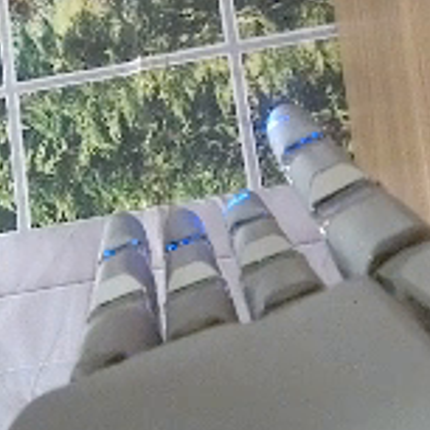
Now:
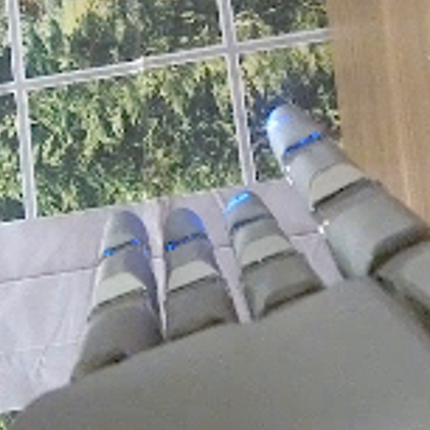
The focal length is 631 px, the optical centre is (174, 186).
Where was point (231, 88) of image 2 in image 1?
[234, 89]
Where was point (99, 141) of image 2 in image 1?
[95, 147]
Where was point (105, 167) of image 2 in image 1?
[102, 174]
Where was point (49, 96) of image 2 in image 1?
[41, 100]
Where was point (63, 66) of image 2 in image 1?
[56, 68]
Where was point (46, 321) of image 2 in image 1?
[41, 338]
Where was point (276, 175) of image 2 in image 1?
[281, 180]
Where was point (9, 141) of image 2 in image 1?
[0, 148]
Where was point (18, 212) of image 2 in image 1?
[10, 223]
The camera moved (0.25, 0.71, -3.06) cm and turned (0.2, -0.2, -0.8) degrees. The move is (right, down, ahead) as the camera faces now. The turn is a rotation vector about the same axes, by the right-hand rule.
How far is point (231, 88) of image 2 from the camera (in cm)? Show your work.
Match in image 1: (234, 89)
Lens distortion: small, but non-square pixels can throw off triangulation
Depth by eye ≈ 56.5 cm
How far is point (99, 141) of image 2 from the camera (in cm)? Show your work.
Match in image 1: (95, 147)
Lens distortion: small
With the camera's turn undone = (95, 147) rotated by (-0.2, 0.2, 0.8) degrees = (98, 148)
Disparity in y = 148 - 141 = 7 px, too small to triangulate
Depth by eye ≈ 56.6 cm
